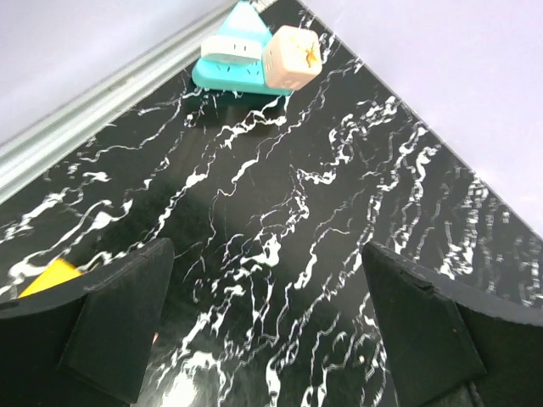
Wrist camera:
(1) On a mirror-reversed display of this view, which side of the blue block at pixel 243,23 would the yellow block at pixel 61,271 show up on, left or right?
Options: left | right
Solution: right
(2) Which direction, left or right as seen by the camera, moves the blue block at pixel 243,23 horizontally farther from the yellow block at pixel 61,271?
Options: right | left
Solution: right
